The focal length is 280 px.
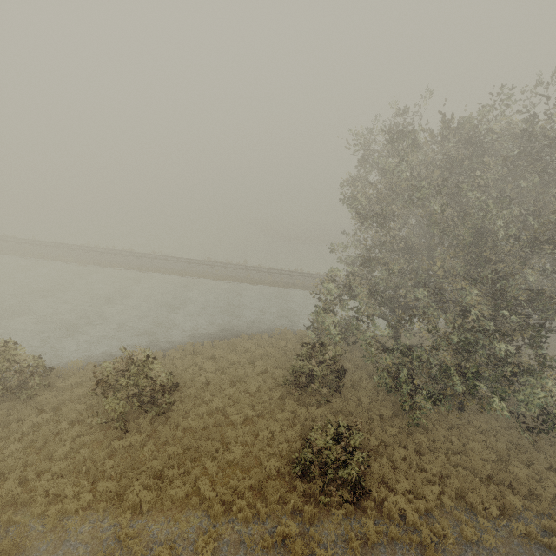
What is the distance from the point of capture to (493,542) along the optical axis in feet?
30.3

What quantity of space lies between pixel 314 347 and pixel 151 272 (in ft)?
76.5

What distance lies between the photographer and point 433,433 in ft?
45.0

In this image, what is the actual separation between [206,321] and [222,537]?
15030mm

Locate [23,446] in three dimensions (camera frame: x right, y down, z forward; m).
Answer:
(-9.49, 6.26, 10.35)

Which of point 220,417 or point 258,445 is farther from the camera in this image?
point 220,417

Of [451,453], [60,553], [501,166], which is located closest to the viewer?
[60,553]

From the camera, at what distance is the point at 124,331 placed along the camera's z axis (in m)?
19.2

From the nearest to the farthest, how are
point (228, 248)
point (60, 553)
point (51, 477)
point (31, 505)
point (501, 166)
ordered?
point (60, 553)
point (31, 505)
point (51, 477)
point (501, 166)
point (228, 248)

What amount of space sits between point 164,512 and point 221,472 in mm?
2250

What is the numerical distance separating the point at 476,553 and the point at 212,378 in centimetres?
1218

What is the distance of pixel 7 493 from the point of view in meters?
8.62

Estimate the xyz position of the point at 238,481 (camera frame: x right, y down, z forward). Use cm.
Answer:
(-148, 764, 1042)

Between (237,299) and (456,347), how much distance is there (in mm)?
19587

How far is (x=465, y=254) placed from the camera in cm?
1205

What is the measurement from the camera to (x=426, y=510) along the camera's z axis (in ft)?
33.7

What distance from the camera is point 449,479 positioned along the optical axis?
37.2 ft

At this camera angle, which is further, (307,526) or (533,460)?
(533,460)

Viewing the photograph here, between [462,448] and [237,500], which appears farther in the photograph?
[462,448]

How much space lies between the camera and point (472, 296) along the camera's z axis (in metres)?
11.4

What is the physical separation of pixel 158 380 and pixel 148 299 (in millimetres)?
15003
